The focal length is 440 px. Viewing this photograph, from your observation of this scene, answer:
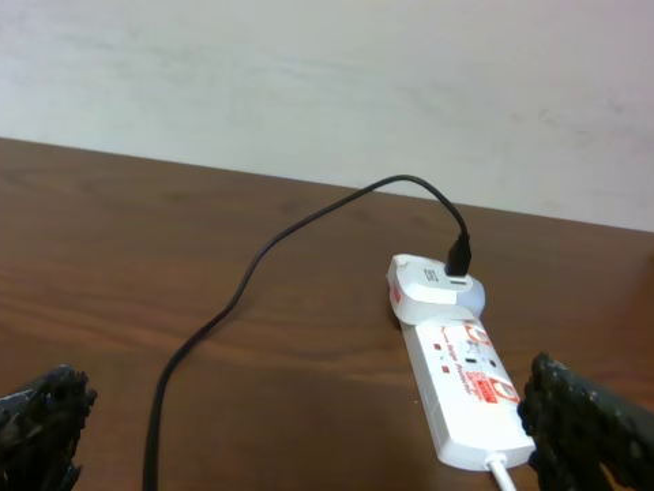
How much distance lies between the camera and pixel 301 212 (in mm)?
537

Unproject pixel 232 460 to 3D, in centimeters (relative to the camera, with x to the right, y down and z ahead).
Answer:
(-5.5, 12.5, 25.4)

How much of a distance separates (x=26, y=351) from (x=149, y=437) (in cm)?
11.5

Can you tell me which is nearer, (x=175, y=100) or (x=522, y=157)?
(x=175, y=100)

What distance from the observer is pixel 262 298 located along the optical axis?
0.386 meters

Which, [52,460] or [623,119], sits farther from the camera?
[623,119]

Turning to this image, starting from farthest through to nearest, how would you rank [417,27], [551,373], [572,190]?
[572,190] > [417,27] > [551,373]

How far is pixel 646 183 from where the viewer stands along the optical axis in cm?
64.2

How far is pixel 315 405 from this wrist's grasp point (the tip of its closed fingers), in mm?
217

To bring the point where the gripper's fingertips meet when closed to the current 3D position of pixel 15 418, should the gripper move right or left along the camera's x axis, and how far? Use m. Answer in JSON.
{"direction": "left", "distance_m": 0.044}

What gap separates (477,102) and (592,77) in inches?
5.46

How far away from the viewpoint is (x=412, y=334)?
0.354 m

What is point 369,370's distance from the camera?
0.335 meters

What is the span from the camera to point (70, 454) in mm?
82

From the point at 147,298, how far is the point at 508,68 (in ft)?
1.628

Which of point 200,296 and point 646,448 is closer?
point 646,448

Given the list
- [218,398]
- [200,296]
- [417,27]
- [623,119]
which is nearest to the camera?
[218,398]

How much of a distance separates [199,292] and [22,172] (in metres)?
0.314

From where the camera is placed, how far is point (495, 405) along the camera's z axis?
0.945 ft

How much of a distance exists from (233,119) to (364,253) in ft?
0.836

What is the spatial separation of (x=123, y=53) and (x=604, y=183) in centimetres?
66.3

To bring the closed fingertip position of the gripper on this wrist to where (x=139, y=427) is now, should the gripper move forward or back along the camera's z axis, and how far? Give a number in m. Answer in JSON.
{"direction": "forward", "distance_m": 0.164}

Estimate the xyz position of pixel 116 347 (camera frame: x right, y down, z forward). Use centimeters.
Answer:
(-15.2, 7.3, 30.8)

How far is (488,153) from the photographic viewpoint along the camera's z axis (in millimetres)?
611

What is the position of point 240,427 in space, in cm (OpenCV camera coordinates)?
(-5.4, 11.4, 27.3)

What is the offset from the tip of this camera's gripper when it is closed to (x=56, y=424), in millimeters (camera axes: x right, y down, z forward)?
(-42, -2, -18)

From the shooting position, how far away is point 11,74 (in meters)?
0.529
